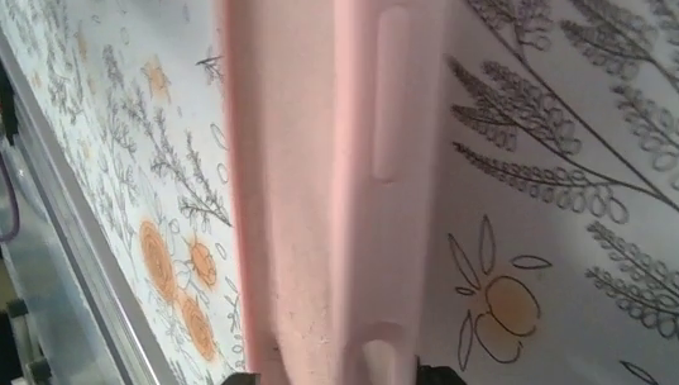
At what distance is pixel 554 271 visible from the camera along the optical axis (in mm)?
81

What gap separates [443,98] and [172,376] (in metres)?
0.25

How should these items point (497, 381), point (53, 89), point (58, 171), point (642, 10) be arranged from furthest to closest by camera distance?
point (58, 171), point (53, 89), point (497, 381), point (642, 10)

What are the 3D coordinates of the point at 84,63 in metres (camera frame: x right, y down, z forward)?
(-0.122, -0.061, 0.258)

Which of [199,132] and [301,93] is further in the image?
[199,132]

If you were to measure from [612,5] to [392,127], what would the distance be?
30 mm

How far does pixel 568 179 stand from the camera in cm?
7.6

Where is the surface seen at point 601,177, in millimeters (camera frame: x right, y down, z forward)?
(35, -2, 72)

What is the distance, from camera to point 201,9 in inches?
5.90

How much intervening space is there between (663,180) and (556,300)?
25 millimetres

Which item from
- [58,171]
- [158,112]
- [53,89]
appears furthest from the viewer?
[58,171]

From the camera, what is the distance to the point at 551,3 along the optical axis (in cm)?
7.1

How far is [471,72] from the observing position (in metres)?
0.08

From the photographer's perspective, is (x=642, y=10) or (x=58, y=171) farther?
(x=58, y=171)

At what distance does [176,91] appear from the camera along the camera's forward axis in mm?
179

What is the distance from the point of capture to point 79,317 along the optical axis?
1.491 ft

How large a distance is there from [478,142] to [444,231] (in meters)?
0.02

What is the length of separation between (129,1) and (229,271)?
10.0 centimetres

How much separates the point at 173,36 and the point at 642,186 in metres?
0.14

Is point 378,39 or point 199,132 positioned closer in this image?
point 378,39

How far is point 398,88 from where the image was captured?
0.245 ft

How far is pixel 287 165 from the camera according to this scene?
0.11 meters

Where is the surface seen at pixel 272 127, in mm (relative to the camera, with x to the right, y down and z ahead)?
(-14, -14, 115)
